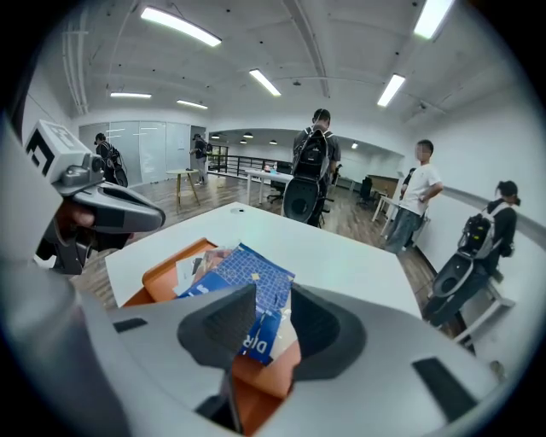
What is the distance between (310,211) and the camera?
4.010 ft

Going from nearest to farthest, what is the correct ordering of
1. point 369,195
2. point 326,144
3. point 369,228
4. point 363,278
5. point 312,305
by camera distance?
point 312,305
point 363,278
point 326,144
point 369,228
point 369,195

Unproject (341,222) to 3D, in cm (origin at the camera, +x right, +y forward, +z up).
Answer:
(145.7, 260.7, -1.6)

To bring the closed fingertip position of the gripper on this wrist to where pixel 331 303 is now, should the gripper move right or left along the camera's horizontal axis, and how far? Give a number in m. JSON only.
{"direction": "right", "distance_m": 0.042}

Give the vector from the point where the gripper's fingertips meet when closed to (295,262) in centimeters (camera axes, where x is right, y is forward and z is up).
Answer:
(6.5, 23.0, -5.7)

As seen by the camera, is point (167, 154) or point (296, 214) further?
point (167, 154)

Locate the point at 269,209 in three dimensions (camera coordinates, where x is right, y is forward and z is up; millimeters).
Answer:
(-105, 2646, 249)

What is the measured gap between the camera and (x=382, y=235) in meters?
2.269

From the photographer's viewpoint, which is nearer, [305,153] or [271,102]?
[305,153]

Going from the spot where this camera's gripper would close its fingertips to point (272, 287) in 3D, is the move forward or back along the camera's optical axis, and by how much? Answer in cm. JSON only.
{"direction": "forward", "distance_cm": 4.8}

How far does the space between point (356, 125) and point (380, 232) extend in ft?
10.155

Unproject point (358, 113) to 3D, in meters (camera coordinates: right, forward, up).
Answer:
(2.444, 2.685, 3.120)

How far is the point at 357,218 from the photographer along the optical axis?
2941 mm

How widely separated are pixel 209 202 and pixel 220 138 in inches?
169.67

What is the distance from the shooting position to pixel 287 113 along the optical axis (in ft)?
11.423

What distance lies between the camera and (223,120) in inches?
172.69

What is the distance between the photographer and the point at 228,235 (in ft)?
1.327

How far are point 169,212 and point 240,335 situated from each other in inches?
108.01

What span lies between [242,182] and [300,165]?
13.237ft

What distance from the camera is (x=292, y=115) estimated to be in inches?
136.97

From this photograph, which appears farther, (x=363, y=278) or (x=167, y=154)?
(x=167, y=154)

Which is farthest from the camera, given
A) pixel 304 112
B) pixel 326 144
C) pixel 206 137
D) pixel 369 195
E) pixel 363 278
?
pixel 206 137

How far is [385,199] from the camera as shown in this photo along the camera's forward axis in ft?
8.511

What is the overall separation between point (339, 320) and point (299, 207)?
125.6 centimetres

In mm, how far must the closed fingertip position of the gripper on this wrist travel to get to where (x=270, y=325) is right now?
55

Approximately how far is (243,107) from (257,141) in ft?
4.715

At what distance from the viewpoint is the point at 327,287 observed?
270 mm
